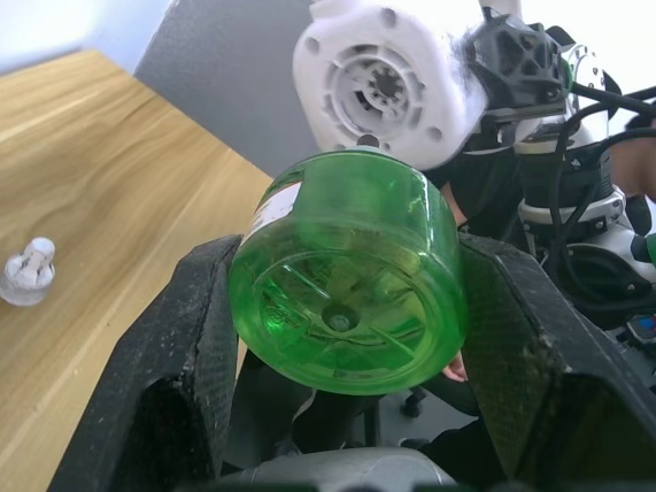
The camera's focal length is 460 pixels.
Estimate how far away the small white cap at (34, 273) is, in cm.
24.8
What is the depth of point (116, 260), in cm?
32.6
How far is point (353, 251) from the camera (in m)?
0.074
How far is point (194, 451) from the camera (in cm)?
6.3
